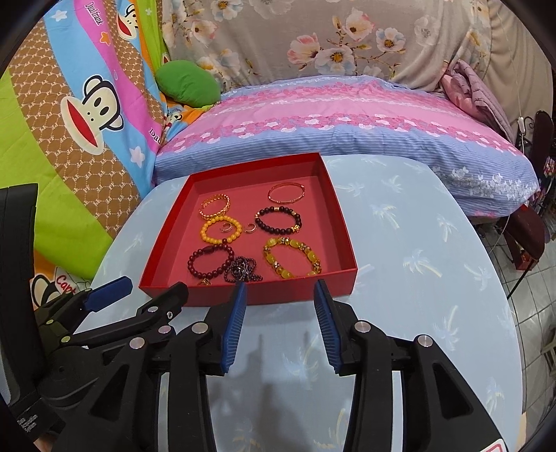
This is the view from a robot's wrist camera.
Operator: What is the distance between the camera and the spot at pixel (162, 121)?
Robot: Depth: 575 millimeters.
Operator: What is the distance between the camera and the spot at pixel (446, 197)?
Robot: Depth: 291 millimeters.
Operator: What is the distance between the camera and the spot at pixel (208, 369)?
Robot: Depth: 64 millimeters.
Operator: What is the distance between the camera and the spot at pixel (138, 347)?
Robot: Depth: 60 millimeters.
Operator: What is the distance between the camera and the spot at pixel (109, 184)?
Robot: Depth: 362 millimeters.
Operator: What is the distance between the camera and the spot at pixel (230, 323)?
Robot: Depth: 84 millimeters.
